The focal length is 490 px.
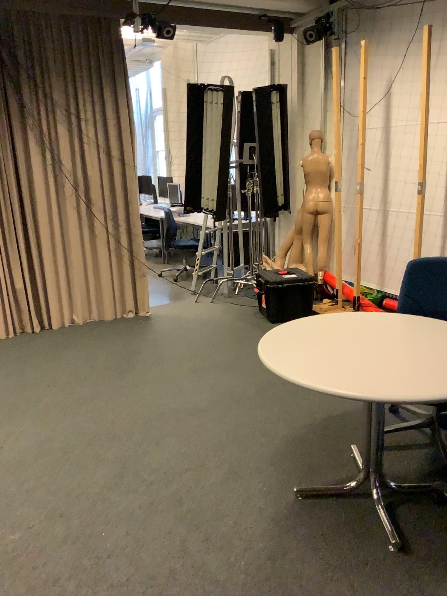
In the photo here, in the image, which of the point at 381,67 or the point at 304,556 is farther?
the point at 381,67

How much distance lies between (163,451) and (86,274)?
2.57m

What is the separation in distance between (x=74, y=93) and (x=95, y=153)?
0.54 m

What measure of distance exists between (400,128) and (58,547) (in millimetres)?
3964

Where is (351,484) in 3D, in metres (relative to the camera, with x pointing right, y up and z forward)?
(0.59, -0.89, 2.28)

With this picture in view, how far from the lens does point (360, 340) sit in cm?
215

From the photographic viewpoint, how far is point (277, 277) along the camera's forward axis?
15.4 feet

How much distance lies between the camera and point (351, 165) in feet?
15.2

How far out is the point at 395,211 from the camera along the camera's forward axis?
4.54 meters

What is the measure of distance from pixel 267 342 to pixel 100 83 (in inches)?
133

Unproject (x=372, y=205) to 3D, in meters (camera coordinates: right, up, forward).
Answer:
(1.47, 0.85, 4.86)

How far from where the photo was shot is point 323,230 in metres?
4.89

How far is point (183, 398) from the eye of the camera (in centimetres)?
326

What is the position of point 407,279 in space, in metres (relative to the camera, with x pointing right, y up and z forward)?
(1.01, 0.07, 2.69)

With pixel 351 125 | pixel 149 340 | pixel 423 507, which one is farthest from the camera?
pixel 351 125

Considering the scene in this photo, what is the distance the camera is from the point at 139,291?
16.2 ft

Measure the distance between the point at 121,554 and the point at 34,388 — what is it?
1.78m

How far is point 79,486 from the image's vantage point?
239 cm

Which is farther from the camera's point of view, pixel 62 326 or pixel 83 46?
pixel 62 326

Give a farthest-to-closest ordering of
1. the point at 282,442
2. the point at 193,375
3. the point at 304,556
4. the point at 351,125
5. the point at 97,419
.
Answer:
1. the point at 351,125
2. the point at 193,375
3. the point at 97,419
4. the point at 282,442
5. the point at 304,556

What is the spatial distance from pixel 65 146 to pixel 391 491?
382 centimetres

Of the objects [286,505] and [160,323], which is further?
[160,323]

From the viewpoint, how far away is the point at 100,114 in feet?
14.9
